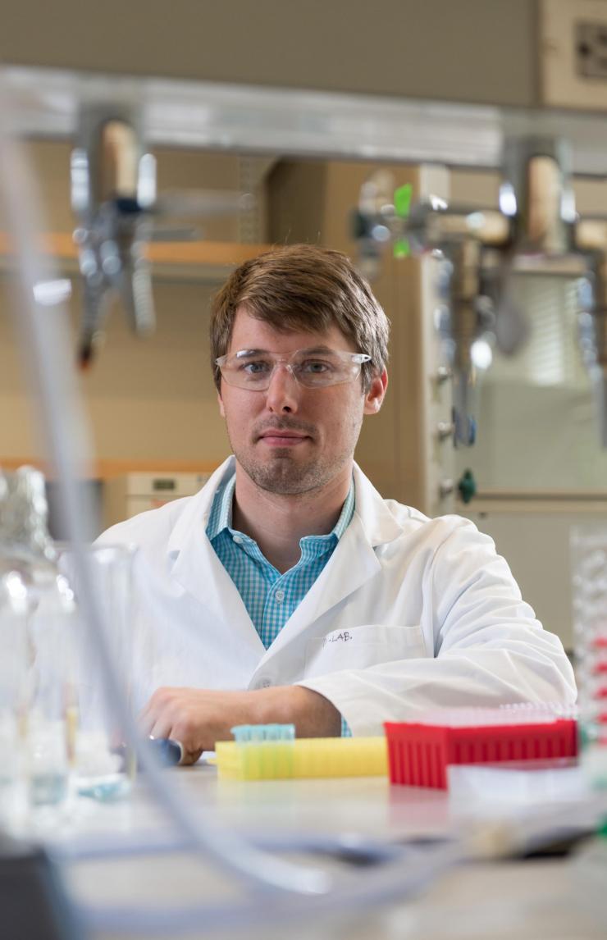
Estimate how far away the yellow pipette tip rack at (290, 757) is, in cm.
144.8
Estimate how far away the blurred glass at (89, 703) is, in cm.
120.1
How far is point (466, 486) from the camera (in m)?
2.54
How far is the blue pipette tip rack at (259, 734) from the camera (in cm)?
148.3
